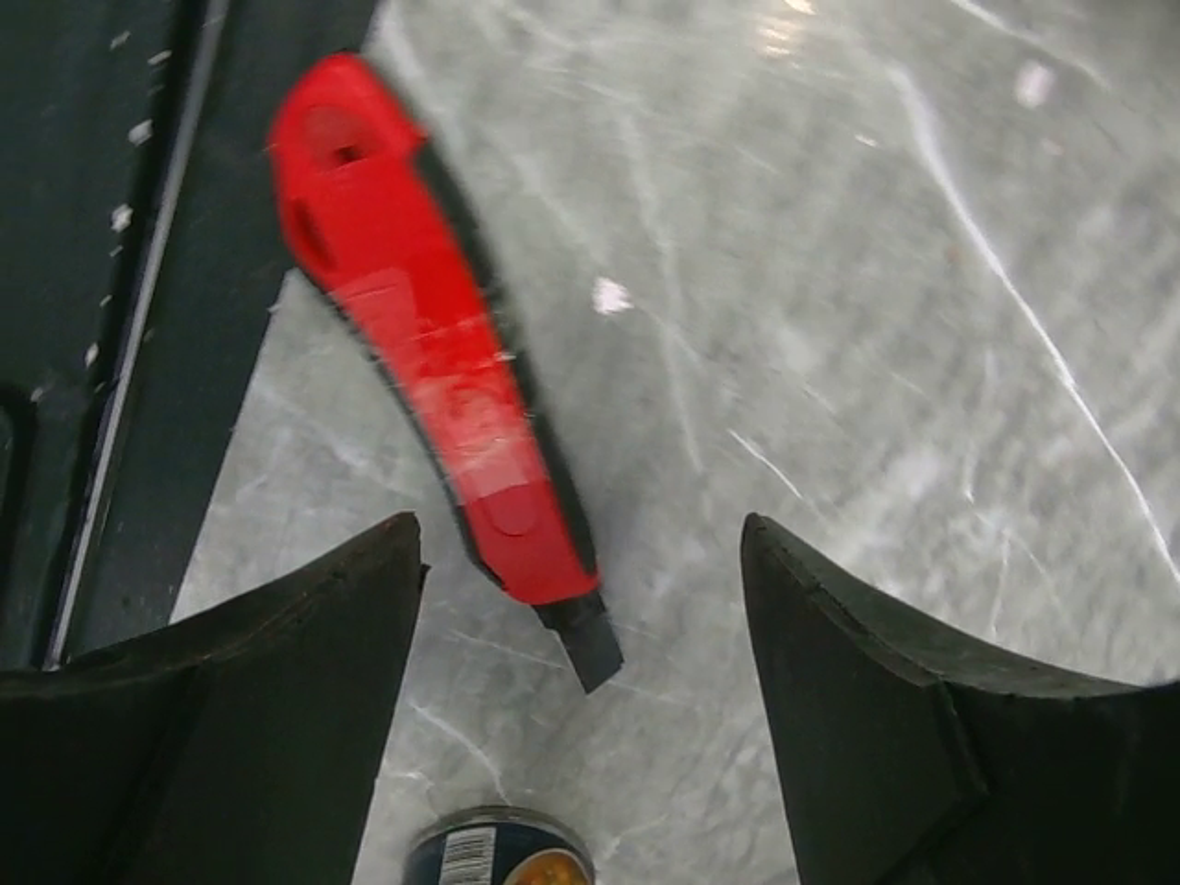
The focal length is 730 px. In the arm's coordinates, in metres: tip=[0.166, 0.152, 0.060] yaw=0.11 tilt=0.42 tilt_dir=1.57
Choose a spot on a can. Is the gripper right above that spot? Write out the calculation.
Can: at (493, 843)
Where the gripper would land: (577, 423)
Error right in the image ≈ -0.033 m
Error up in the image ≈ -0.153 m
Image right, in the arm's axes = (cos(yaw), sin(yaw)) = (cos(0.11), sin(0.11)) = (0.994, 0.110)
Image up, in the arm's axes = (-sin(yaw), cos(yaw)) = (-0.110, 0.994)
Move = error right · image right + error up · image up = -0.033 · (0.994, 0.110) + (-0.153) · (-0.110, 0.994) = (-0.016, -0.156) m
Target = tip + move = (0.166, 0.152) + (-0.016, -0.156) = (0.150, -0.004) m
Distance to move = √((-0.016)² + (-0.156)²) = 0.157 m
Lined up (within 0.02 m)? 0.157 ≥ 0.02, so no
